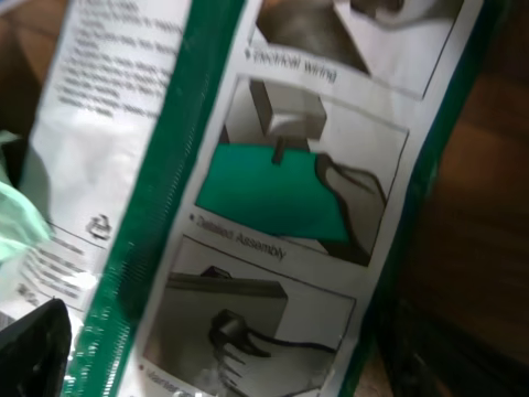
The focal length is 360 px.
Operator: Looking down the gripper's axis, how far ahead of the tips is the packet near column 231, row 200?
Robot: 0.7 inches
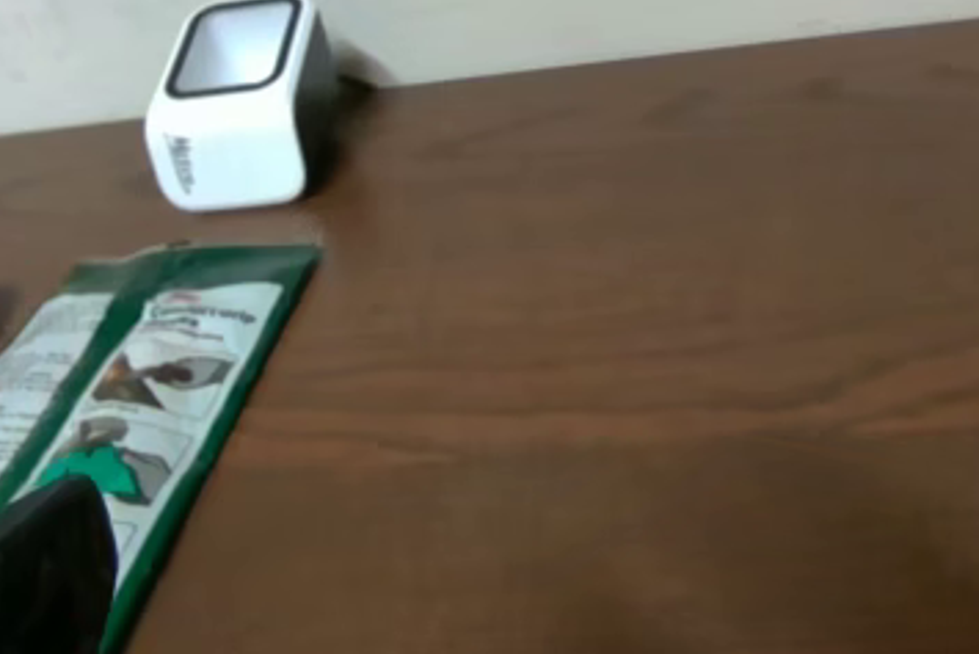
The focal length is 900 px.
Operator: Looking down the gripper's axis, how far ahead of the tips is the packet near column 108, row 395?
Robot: 8.9 inches
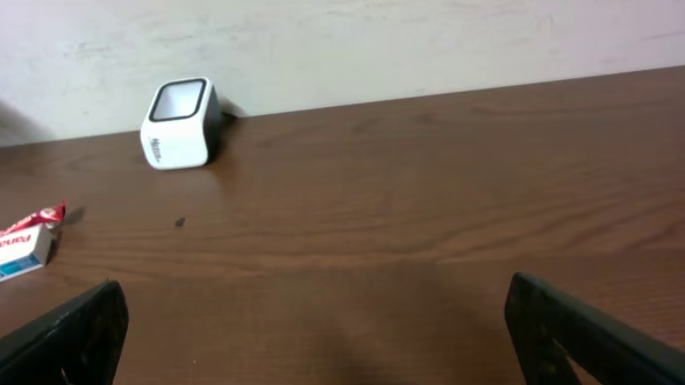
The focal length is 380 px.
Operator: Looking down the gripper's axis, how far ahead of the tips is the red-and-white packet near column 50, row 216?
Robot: 11.4 inches
